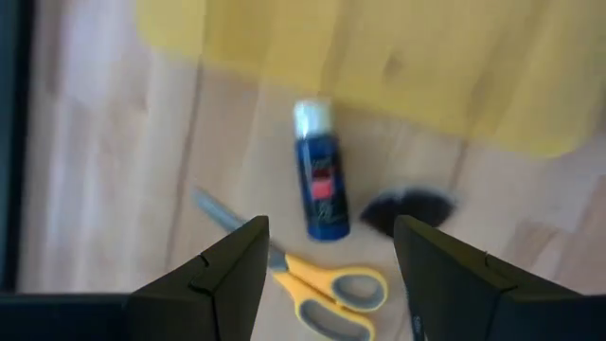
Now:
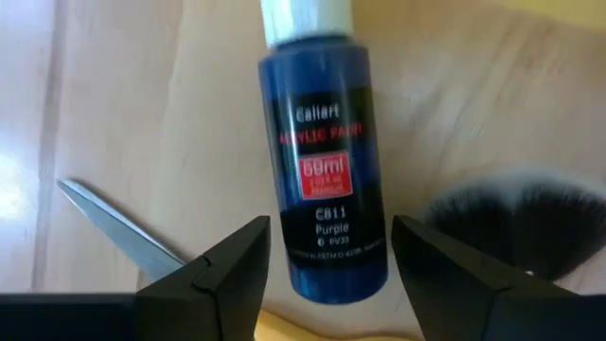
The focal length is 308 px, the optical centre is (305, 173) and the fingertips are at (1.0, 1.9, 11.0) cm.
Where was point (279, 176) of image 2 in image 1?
[302, 188]
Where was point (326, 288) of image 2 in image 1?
[323, 234]
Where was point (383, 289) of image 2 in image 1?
[349, 237]
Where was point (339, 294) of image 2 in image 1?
[327, 237]
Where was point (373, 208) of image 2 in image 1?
[341, 201]
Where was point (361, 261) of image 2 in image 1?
[338, 223]
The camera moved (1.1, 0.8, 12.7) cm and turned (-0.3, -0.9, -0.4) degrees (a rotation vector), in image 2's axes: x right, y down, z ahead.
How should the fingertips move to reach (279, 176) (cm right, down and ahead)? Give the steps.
Match in image 1: (302, 188)
Lens distortion: small, but there's too little parallax to triangulate reliably
Estimated depth ≈ 9.2 cm
Right of the camera = (x - centre x) * depth / focal length = (279 - 305) * 9.2 / 308 = -0.8 cm
Down from the camera = (y - centre y) * depth / focal length = (176 - 173) * 9.2 / 308 = 0.1 cm
From the fingertips = (right, down, depth) - fingertips = (-0.8, 0.1, 9.2) - (1.0, 1.9, 11.0) = (-1.8, -1.8, -1.8) cm
Is that point where the fingertips would close? no
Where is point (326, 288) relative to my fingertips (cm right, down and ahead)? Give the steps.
Match in image 1: (323, 234)
Lens distortion: small
Without the rotation = (323, 234) rotated by (0.3, 0.9, 0.4) degrees = (327, 233)
Parallax in y = 233 - 288 = -55 px
Pixels from centre = 233 - 173 = 60 px
Depth = (focal length * move down - pixels from centre * move ahead) / parallax = (308 * 0.8 - 60 * 12.7) / (-55) = (246.4 - 762) / (-55) = -515.6 / (-55) = 9.4 cm
Right of the camera = (x - centre x) * depth / focal length = (326 - 305) * 9.4 / 308 = 0.6 cm
Down from the camera = (y - centre y) * depth / focal length = (288 - 173) * 9.4 / 308 = 3.5 cm
From the fingertips = (right, down, depth) - fingertips = (0.6, 3.5, 9.4) - (1.0, 1.9, 11.0) = (-0.4, 1.6, -1.6) cm
Is that point where the fingertips would close? yes
